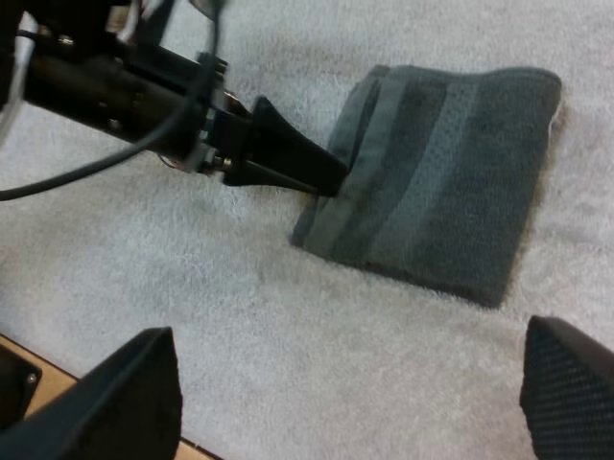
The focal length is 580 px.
The folded towel seen at (441, 183) is how far from the camera?

Approx. 39 cm.

The spot at (190, 288) is how far from the camera?

Approx. 46 cm.

The spot at (260, 205) is how far from the camera?

Approx. 45 cm.

The spot at (543, 415) is how far from the camera?

Approx. 10 cm.

The spot at (348, 259) is how far from the camera?

Approx. 40 cm.

The spot at (29, 321) is how far from the camera?

Approx. 53 cm.

What's farther from the viewpoint: the spot at (526, 108) or the spot at (271, 203)?

The spot at (271, 203).

Roughly how far is the spot at (543, 415) from the folded towel seen at (441, 183) in the actual scene?

Approx. 30 cm.

